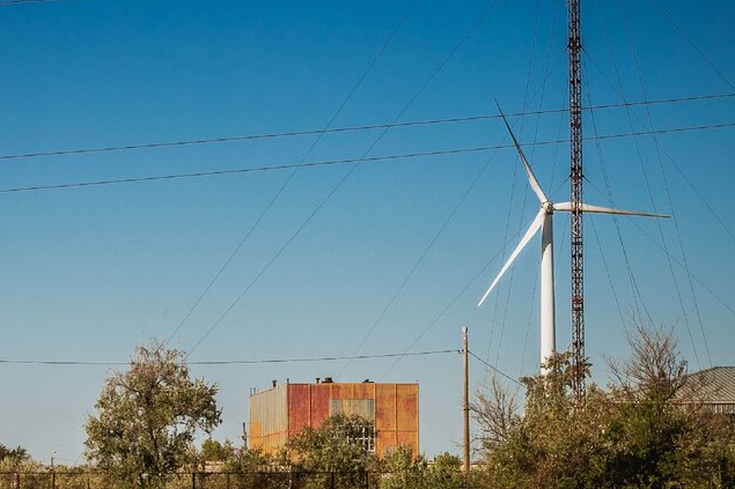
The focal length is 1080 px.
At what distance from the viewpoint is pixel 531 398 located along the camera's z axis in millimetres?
29512

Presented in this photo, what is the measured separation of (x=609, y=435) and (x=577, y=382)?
1027 cm

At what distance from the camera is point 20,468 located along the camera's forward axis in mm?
47484

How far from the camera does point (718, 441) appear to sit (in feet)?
96.1

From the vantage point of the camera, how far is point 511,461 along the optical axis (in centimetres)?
2696

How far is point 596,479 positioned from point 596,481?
0.20 feet

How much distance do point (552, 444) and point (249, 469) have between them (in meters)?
22.9

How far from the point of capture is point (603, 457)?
2678 cm

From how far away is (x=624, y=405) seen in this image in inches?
1102

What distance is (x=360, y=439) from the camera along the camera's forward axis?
67.1m

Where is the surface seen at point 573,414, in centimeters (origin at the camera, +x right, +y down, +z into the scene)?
(514, 430, 2774)

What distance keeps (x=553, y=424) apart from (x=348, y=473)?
21.2m

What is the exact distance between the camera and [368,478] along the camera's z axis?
45.9 m

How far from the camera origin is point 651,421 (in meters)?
27.5

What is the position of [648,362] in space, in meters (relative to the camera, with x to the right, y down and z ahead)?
(8.79, 3.75, 35.08)

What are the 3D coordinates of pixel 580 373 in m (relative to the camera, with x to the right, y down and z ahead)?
(7.33, 4.53, 38.38)
